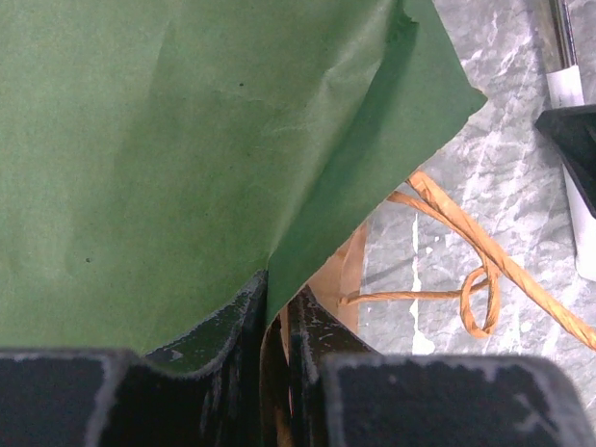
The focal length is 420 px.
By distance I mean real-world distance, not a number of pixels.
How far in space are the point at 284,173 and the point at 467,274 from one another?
0.14 m

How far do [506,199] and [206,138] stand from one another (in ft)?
0.63

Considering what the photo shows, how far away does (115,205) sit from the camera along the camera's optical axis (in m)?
0.22

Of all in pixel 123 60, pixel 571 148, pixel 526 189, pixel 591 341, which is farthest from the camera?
pixel 591 341

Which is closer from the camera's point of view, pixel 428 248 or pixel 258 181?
pixel 258 181

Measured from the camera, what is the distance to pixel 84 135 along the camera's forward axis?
211 millimetres

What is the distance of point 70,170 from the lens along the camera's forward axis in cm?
21.3

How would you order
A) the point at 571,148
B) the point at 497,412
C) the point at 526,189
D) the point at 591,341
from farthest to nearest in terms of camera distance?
the point at 591,341
the point at 526,189
the point at 571,148
the point at 497,412

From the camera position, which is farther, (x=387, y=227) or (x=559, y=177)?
(x=559, y=177)

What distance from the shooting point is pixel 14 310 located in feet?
0.70

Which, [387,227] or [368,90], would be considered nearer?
[368,90]

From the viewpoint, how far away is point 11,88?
199 mm

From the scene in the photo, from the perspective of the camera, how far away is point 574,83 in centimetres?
25.4

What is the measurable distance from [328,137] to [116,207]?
0.12 m

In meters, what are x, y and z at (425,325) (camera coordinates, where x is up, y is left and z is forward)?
(-0.065, -0.081, 0.265)

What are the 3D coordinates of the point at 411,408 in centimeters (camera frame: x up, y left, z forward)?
(-1.4, -0.9, 3.1)

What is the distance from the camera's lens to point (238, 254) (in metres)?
0.23

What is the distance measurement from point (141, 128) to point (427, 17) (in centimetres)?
16.4

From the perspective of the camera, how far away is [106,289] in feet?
0.73

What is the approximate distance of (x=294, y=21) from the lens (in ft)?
0.72

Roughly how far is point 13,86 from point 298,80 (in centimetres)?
14.1

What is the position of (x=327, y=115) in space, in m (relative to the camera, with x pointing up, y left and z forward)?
(0.059, -0.016, 0.227)

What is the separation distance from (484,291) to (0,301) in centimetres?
28.4
